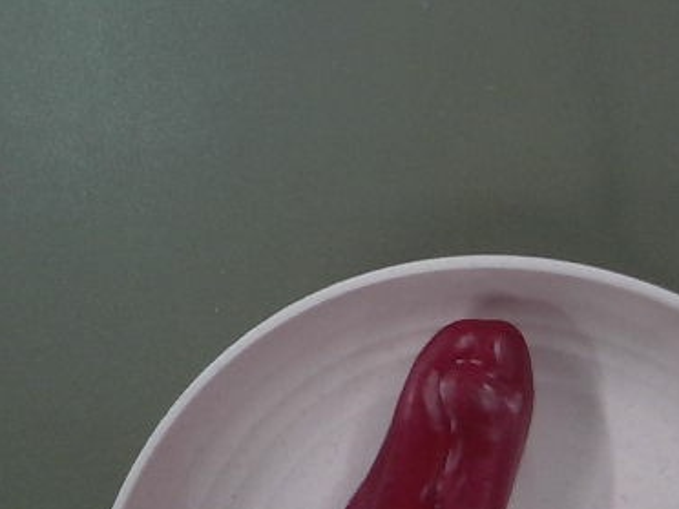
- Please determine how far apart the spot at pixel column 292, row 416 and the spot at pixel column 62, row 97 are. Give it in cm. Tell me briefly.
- Best guess: 13.4 centimeters.
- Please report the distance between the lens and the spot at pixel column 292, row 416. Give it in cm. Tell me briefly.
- About 22.4 centimeters from the camera.
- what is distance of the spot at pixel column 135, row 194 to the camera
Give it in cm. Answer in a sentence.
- Its depth is about 26.4 centimeters.
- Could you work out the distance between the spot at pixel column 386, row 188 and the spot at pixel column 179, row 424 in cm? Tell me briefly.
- roughly 8.4 centimeters
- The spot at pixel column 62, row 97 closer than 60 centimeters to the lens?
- Yes
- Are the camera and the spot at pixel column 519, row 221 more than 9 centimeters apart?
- Yes
